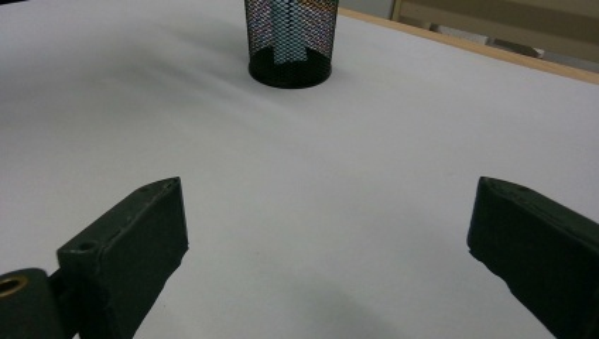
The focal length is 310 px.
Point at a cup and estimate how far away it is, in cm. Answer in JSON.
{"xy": [293, 43], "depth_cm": 25.7}
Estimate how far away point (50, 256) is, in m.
0.156
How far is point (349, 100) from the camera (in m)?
0.272
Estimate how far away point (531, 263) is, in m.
0.072
